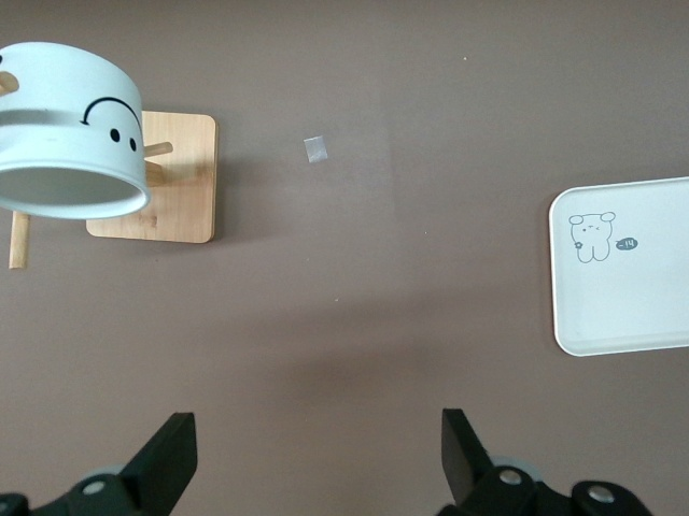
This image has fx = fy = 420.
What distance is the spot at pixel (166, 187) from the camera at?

52.0 cm

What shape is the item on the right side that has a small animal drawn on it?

A rectangle with rounded corners

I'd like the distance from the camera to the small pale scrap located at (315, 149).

52.7 cm

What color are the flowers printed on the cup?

There are no flowers; it has a simple black face.

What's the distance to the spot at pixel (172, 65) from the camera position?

51.8 cm

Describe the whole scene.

A white cup with a simple black face hangs on a wooden stand at the upper left, above a plain brownish-grey surface. A white tray with a small animal drawing lies at the right, and a small pale scrap sits near the top middle. Two black gripper fingers reach in from the bottom edge.

